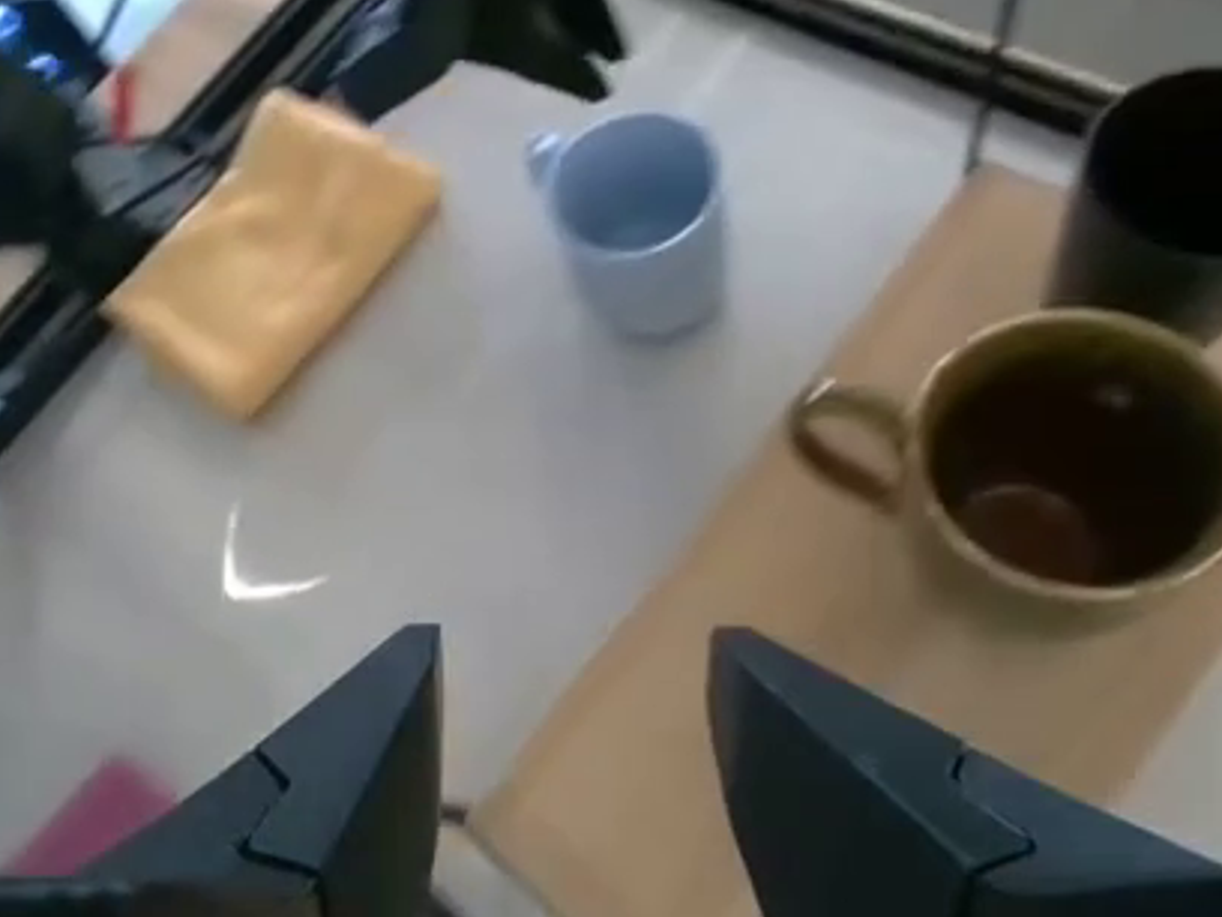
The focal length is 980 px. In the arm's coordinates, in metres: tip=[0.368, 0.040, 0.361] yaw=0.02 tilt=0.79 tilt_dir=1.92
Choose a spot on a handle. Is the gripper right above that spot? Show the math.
Handle: at (834, 400)
Going straight down, the gripper lands at: (795, 840)
Offset right in the picture ≈ 0.037 m
Offset up in the picture ≈ 0.145 m
Picture right, in the arm's axes = (cos(yaw), sin(yaw)) = (cos(0.02), sin(0.02)) = (1.000, 0.020)
Picture up, in the arm's axes = (-sin(yaw), cos(yaw)) = (-0.020, 1.000)
Move = offset right * picture right + offset up * picture up = 0.037 * (1.000, 0.020) + 0.145 * (-0.020, 1.000) = (0.034, 0.146) m
New position = tip + move = (0.368, 0.040) + (0.034, 0.146) = (0.402, 0.186) m
Length of the move = sqrt(0.034^2 + 0.146^2) = 0.150 m
Lined up (within 0.02 m)? 0.150 >= 0.02, so no
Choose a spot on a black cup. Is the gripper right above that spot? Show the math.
Black cup: at (1220, 157)
Going straight down, the gripper lands at: (795, 840)
Offset right in the picture ≈ 0.176 m
Offset up in the picture ≈ 0.217 m
Picture right, in the arm's axes = (cos(yaw), sin(yaw)) = (cos(0.02), sin(0.02)) = (1.000, 0.020)
Picture up, in the arm's axes = (-sin(yaw), cos(yaw)) = (-0.020, 1.000)
Move = offset right * picture right + offset up * picture up = 0.176 * (1.000, 0.020) + 0.217 * (-0.020, 1.000) = (0.172, 0.221) m
New position = tip + move = (0.368, 0.040) + (0.172, 0.221) = (0.540, 0.261) m
Length of the move = sqrt(0.172^2 + 0.221^2) = 0.280 m
Lined up (within 0.02 m)? 0.280 >= 0.02, so no
